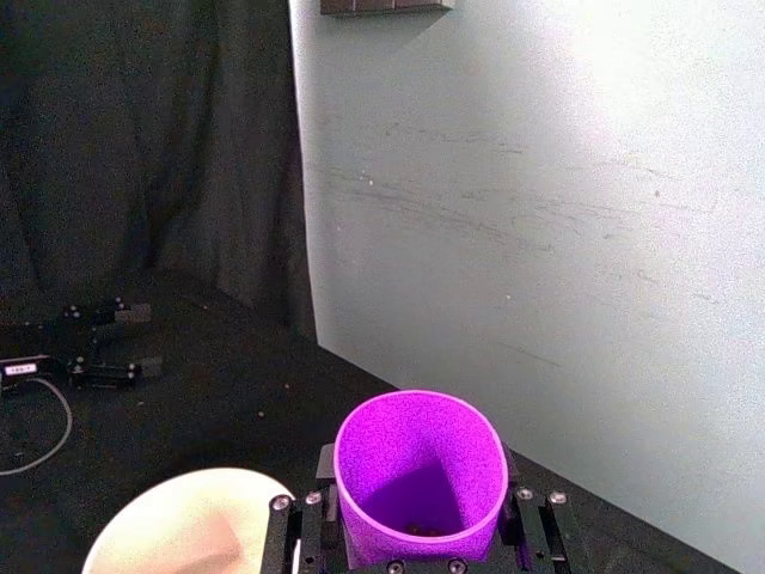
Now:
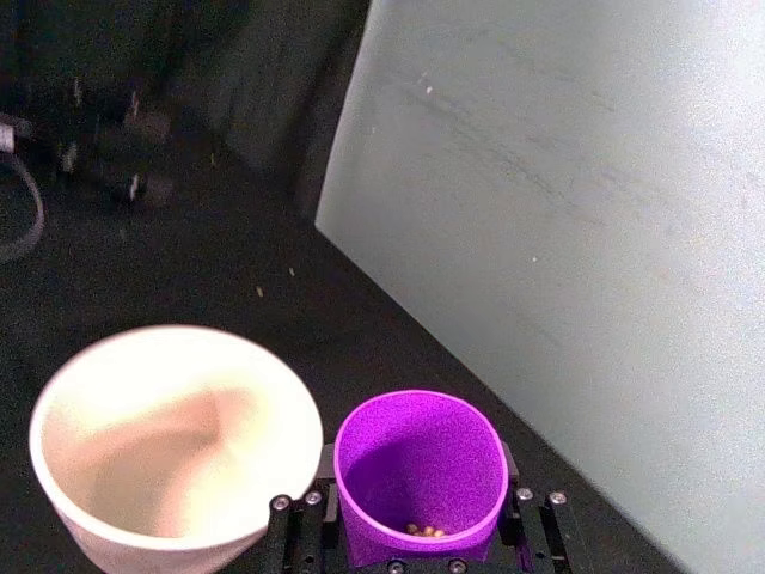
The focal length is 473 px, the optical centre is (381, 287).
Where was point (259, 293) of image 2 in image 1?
[261, 415]
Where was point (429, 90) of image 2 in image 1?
[371, 182]
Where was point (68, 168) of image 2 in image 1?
[79, 371]
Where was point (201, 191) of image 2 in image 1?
[199, 340]
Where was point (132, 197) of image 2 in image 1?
[131, 378]
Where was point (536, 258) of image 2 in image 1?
[509, 295]
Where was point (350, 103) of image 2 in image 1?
[313, 213]
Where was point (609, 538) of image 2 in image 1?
[618, 542]
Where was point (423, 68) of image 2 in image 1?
[360, 167]
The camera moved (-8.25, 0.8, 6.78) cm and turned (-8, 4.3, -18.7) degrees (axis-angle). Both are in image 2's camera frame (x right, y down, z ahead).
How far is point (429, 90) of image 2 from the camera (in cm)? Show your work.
Same point in image 1: (371, 182)
Lens distortion: small
Corrected for the turn = (371, 182) rotated by (8, -4.3, 18.7) degrees = (382, 108)
Shift in x = 382 − 429 = -47 px
Pixels from centre = 382 − 381 = 1 px
Depth = (focal length × move right − pixels from centre × move ahead) ÷ shift = (473 × (-8.25) − 1 × 6.78) ÷ (-47) = (-3902.25 − 6.78) ÷ (-47) = -3909.03 ÷ (-47) = 83.2 cm
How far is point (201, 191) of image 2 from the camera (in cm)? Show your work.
Same point in image 1: (199, 340)
Lens distortion: small
Corrected for the turn = (199, 340) rotated by (8, -4.3, 18.7) degrees = (160, 206)
Shift in x = 160 − 201 = -41 px
Pixels from centre = 160 − 381 = -221 px
Depth = (focal length × move right − pixels from centre × move ahead) ÷ shift = (473 × (-8.25) − (-221) × 6.78) ÷ (-41) = (-3902.25 − (-1498.38)) ÷ (-41) = -2403.87 ÷ (-41) = 58.6 cm
